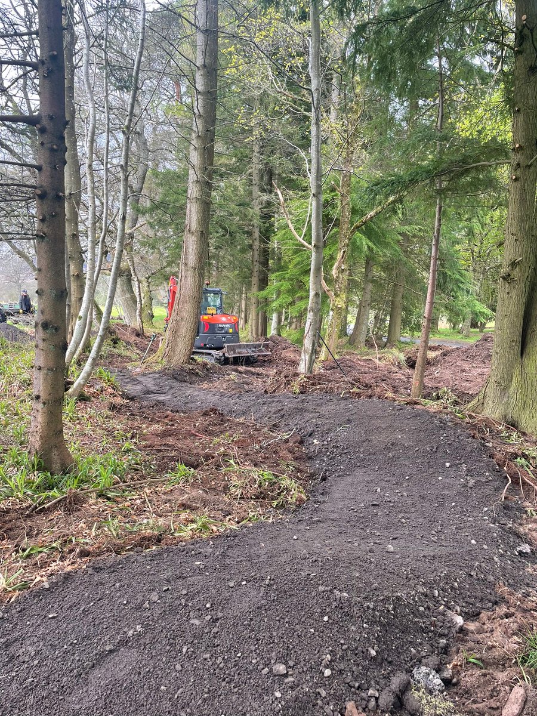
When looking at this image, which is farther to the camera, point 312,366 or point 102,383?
point 312,366

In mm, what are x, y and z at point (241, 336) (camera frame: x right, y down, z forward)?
(-1247, -973, 16891)

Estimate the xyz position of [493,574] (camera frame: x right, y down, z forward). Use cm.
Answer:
(134, 129, 219)

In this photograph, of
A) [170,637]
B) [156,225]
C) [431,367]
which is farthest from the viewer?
[156,225]

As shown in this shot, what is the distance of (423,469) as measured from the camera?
3.62 meters

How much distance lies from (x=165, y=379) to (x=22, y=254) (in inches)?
412

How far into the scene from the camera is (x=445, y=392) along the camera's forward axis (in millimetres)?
5555

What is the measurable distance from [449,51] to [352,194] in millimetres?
4407

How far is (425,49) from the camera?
469 cm

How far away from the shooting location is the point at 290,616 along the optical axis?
5.77ft

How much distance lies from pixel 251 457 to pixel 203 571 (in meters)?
1.77

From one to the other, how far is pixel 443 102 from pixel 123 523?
6096mm

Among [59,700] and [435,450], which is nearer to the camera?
[59,700]

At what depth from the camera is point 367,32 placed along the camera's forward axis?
4758 millimetres

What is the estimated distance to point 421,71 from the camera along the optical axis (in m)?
4.95

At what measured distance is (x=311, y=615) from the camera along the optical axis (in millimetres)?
1768

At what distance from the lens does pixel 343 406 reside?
5.06 meters

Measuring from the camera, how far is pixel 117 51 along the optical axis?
4.39 meters

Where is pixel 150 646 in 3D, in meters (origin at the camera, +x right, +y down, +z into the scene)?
(-0.51, 1.25, 1.59)

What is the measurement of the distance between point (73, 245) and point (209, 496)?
242 inches

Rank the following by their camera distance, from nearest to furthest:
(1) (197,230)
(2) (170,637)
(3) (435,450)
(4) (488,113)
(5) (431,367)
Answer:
(2) (170,637)
(3) (435,450)
(4) (488,113)
(1) (197,230)
(5) (431,367)

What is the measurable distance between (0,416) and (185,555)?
3123 mm

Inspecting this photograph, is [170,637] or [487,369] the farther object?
[487,369]
